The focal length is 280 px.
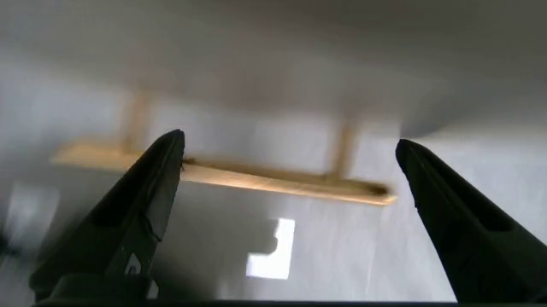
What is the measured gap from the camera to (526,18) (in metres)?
0.16

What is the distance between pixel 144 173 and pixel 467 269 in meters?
0.10

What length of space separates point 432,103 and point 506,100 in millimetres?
43

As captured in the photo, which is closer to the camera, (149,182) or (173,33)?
(149,182)

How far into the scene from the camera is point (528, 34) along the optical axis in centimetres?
16.1

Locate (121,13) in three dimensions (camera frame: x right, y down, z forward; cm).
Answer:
(-9.0, -8.5, 16.8)

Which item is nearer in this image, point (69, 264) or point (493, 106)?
point (69, 264)

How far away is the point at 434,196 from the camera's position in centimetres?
9.5

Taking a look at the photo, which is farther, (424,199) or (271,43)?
(271,43)

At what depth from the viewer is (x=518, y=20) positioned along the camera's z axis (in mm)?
165

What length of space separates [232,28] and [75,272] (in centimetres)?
15.0

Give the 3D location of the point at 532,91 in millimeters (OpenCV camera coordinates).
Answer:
(157, -37, 168)

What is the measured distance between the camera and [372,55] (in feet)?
0.59

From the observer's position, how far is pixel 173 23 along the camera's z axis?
16.8 centimetres

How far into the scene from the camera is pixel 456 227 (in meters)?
0.08

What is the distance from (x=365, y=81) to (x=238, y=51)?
0.08 m

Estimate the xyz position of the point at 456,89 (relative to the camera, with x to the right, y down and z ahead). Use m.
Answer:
(0.122, -0.042, 0.183)

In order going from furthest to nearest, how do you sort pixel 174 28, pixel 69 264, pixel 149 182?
1. pixel 174 28
2. pixel 149 182
3. pixel 69 264

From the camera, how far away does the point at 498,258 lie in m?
0.07

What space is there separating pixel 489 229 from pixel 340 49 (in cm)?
13.2

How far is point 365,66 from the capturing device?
0.18 metres

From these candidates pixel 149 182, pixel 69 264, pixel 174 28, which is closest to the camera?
pixel 69 264

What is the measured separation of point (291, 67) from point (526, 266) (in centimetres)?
14.5
